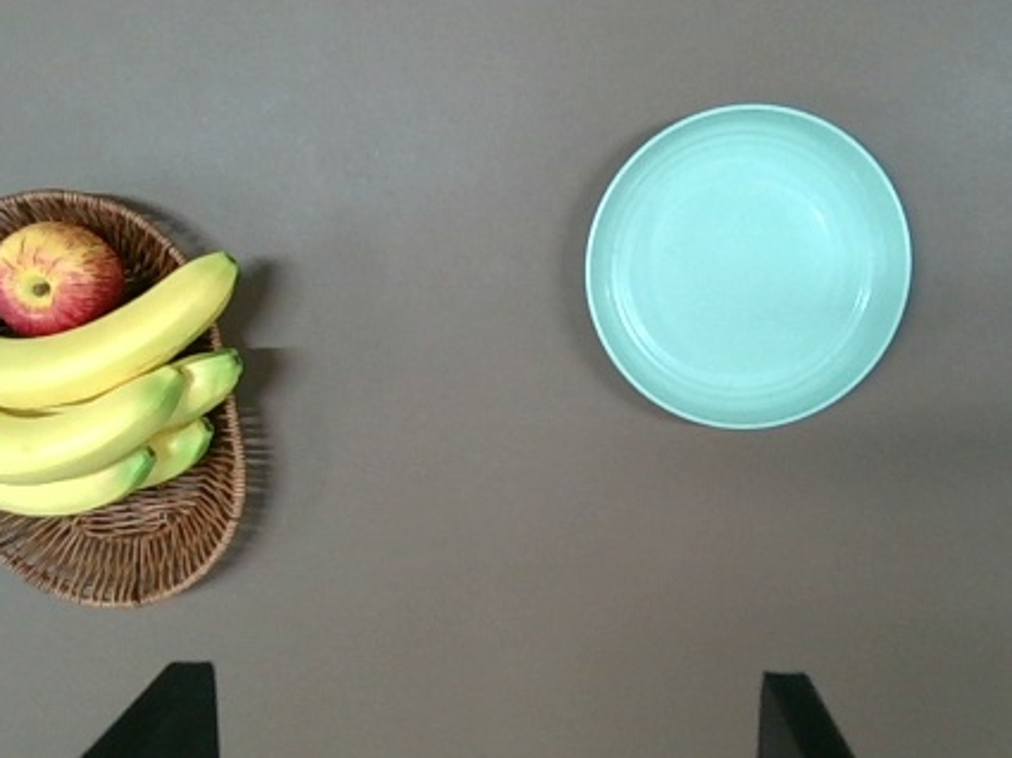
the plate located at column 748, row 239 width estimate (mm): 198
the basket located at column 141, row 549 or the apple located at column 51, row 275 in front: apple
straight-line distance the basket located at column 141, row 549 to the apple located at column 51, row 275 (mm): 204
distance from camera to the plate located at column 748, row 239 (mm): 584
